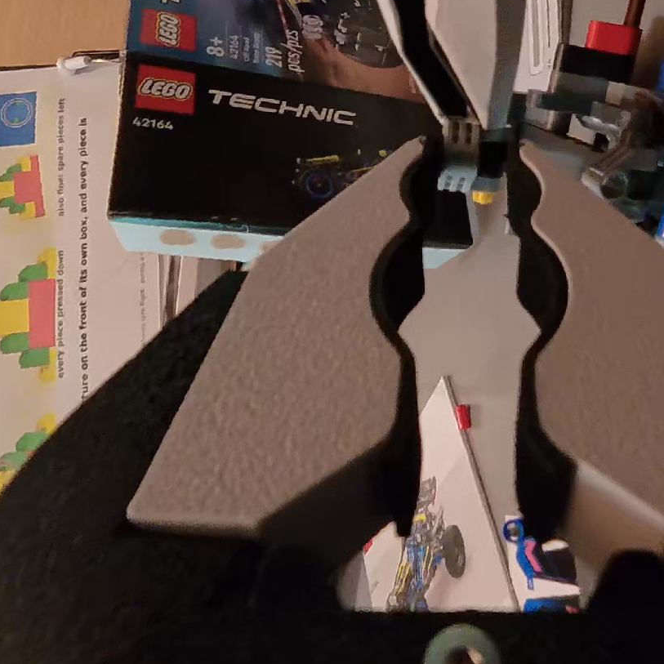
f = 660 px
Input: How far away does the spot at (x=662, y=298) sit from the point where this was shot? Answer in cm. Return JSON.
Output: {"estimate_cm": 8.4}
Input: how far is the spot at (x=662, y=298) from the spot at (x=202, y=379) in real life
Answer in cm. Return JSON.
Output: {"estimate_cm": 6.1}
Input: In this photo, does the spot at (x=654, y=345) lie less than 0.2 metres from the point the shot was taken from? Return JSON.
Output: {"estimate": true}
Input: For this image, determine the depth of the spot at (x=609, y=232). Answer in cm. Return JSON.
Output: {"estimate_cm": 9.6}
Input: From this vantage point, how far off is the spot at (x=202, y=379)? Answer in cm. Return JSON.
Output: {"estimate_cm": 8.6}
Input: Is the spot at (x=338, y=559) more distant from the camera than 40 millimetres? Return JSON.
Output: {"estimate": true}
